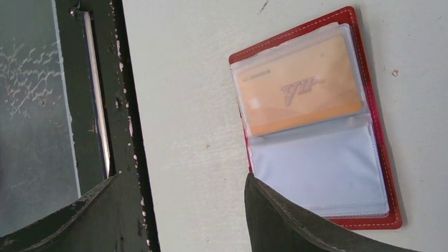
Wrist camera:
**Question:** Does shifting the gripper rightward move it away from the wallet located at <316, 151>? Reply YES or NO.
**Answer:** NO

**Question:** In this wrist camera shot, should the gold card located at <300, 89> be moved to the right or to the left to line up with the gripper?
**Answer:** left

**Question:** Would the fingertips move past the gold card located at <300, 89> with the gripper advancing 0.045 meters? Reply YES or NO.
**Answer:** NO

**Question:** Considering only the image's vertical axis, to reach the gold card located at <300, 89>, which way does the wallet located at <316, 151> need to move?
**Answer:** up

